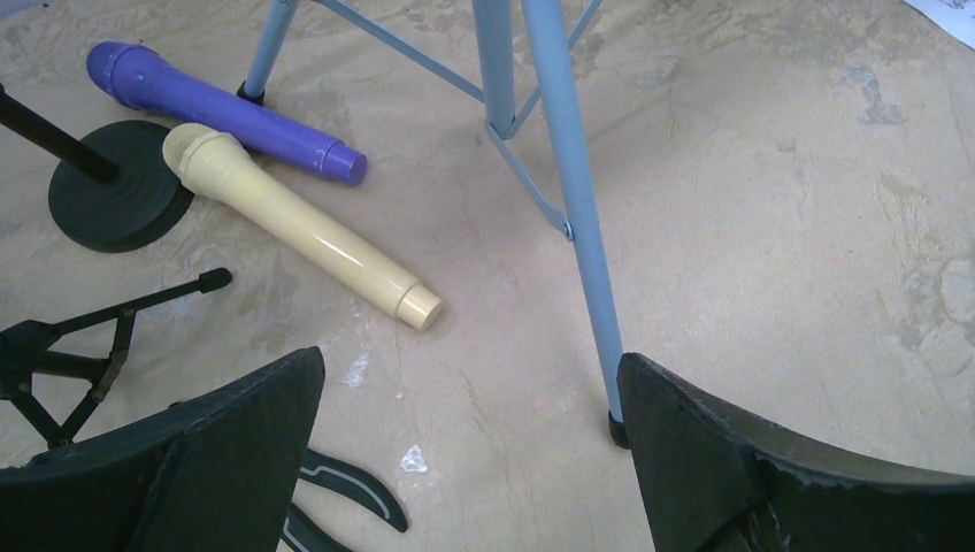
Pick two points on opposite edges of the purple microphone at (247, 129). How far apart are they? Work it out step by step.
Actual span: about 23.2 cm
Opposite edges: (88, 54), (359, 183)
Apparent span = sqrt((359 - 88)^2 + (183 - 54)^2) = 300 px
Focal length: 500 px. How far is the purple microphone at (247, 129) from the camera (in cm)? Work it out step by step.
Depth = focal length * actual span / apparent span = 500 * 23.2 / 300 = 38.7 cm
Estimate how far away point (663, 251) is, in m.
0.347
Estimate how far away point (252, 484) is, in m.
0.104
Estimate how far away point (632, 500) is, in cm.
30.1
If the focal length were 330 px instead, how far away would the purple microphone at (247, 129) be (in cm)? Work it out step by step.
Depth = focal length * actual span / apparent span = 330 * 23.2 / 300 = 25.5 cm
